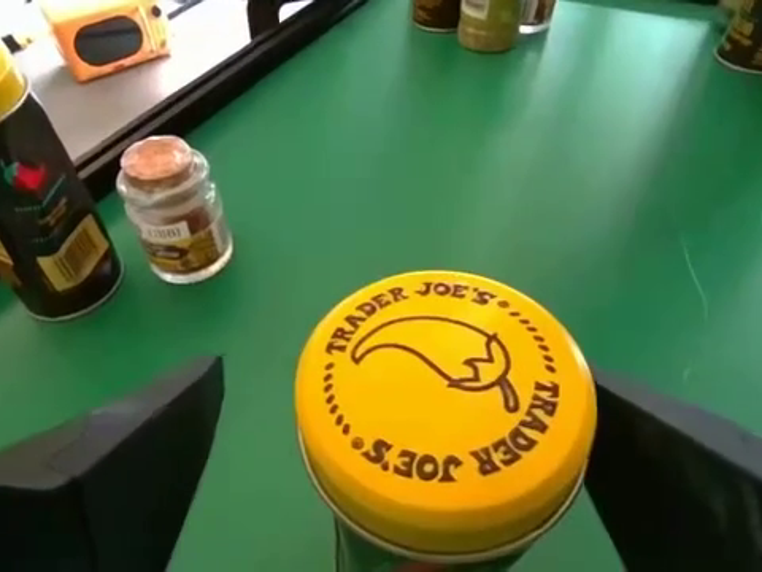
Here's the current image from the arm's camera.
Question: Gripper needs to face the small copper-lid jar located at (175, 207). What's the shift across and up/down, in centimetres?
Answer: For a straight-on approach to the small copper-lid jar located at (175, 207), shift the end effector 7.8 cm to the left and 1.5 cm up.

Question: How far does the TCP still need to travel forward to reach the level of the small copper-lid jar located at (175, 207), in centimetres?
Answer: Looking down the gripper's axis, the fingertips are behind the small copper-lid jar located at (175, 207) by 11.8 cm.

